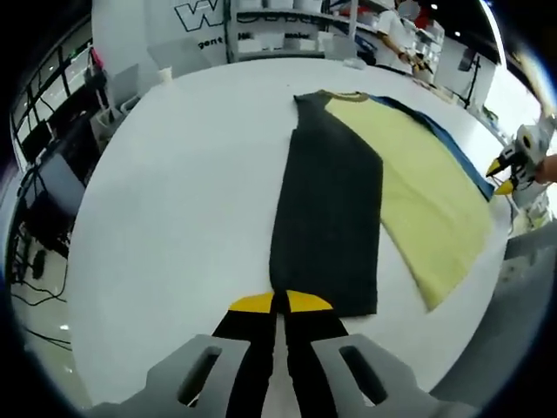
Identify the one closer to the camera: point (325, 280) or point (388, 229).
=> Point (325, 280).
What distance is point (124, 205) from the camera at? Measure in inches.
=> About 7.0 inches.
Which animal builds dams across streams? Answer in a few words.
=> The beaver
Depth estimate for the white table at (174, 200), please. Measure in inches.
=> About 7.1 inches.
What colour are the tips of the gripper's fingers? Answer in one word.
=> Yellow
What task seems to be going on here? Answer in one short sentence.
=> A piece of clothing is being folded on a table.
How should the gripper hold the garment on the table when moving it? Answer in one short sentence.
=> Pinch it firmly by an edge and move it slowly so the fabric doesn't bunch up.
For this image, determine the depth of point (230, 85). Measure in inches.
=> About 16.5 inches.
